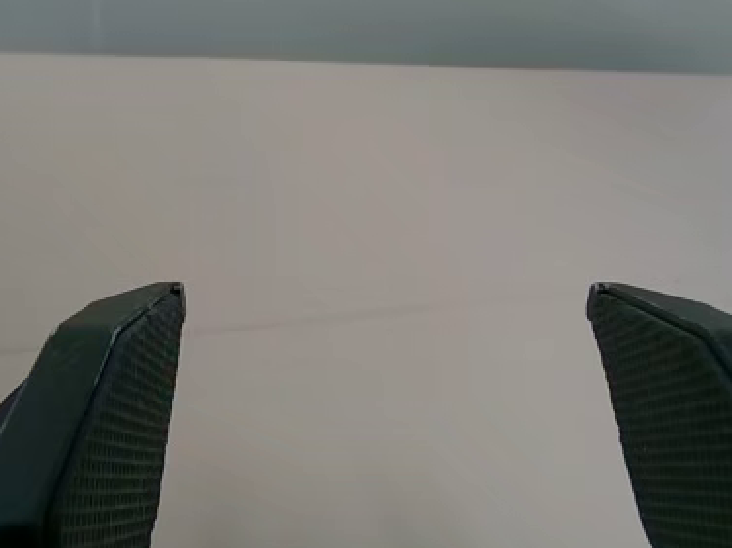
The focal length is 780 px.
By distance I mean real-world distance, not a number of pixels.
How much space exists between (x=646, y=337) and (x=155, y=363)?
55 millimetres

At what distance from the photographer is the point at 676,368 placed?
82 millimetres

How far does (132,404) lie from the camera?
7.6 cm

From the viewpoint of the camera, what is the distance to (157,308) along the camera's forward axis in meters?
0.087

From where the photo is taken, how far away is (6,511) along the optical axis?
5.8cm

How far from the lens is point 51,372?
0.228 feet

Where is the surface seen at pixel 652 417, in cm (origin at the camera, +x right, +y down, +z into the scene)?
(3.2, 1.6, 8.9)

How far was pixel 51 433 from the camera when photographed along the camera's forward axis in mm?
63

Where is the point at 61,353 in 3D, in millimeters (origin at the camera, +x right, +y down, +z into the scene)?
(-29, 8, 72)

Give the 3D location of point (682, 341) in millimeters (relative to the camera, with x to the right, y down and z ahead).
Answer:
(32, 7, 81)

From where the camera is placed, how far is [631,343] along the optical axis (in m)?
0.094

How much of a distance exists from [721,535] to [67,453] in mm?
60

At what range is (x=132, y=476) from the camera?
0.249 ft

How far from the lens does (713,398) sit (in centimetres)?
7.5
